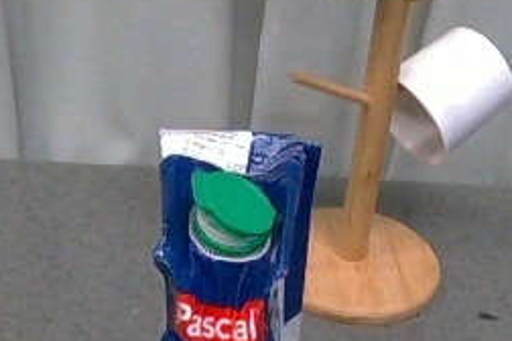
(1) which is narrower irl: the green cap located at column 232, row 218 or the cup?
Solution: green cap
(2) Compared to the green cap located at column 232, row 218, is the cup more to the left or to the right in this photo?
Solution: right
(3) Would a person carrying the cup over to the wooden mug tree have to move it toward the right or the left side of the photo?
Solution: left
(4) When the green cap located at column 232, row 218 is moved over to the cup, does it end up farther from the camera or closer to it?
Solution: farther
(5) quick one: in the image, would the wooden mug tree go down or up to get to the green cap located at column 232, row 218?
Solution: up
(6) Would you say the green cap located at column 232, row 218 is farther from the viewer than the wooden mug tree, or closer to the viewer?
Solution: closer
